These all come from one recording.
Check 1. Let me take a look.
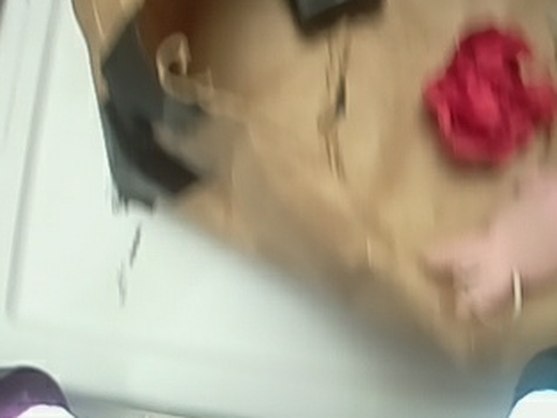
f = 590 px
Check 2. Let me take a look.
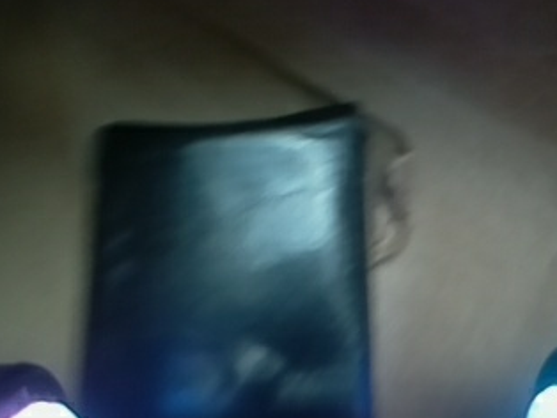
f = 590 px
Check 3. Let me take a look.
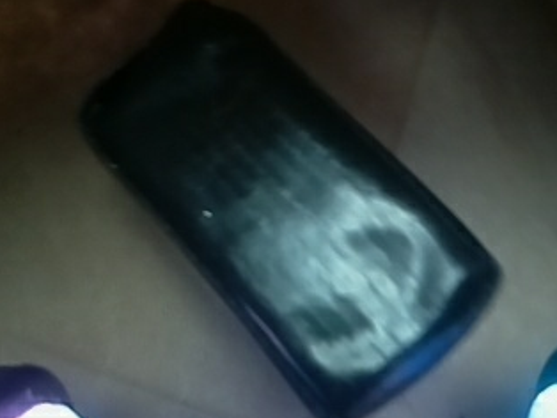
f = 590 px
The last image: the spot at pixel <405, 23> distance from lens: 0.11 metres
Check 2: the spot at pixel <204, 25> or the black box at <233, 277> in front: the black box at <233, 277>
